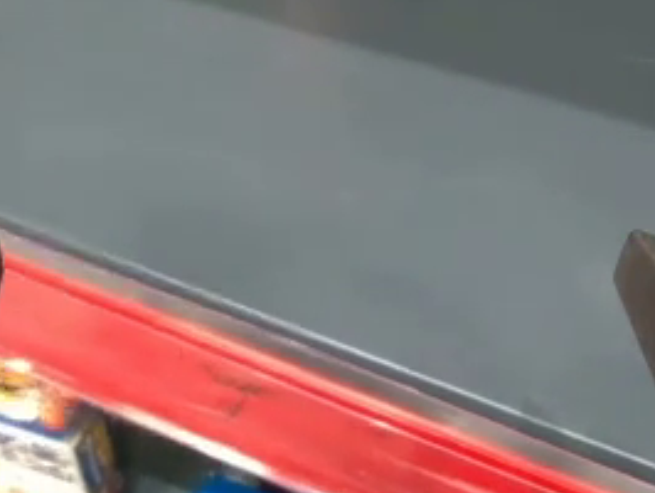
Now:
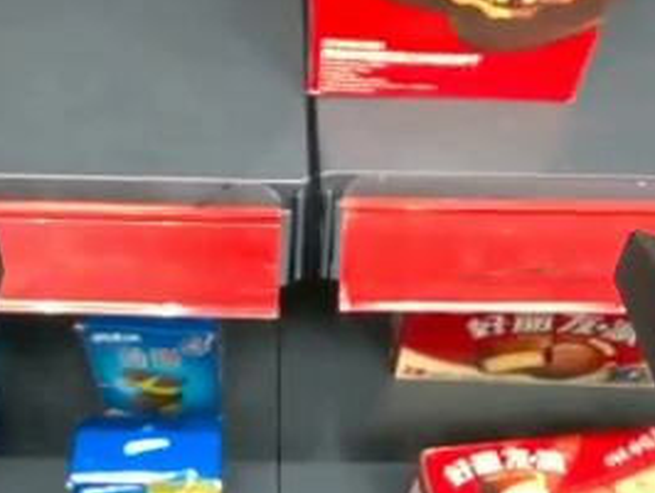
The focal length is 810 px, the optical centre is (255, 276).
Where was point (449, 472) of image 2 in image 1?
out of view
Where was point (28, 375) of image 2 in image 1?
hidden
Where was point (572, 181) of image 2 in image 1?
out of view
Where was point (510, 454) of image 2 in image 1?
out of view
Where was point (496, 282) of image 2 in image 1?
out of view
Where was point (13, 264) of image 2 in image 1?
out of view
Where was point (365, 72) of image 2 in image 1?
out of view
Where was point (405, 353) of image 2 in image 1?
out of view
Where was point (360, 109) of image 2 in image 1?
out of view
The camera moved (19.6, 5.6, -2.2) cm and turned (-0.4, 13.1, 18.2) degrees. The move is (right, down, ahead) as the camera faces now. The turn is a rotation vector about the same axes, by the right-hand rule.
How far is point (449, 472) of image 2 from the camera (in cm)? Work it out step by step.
Match in image 1: out of view, so can't triangulate
Estimated depth: about 50.2 cm
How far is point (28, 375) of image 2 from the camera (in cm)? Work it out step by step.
Match in image 1: hidden, so can't triangulate
Estimated depth: about 63.8 cm
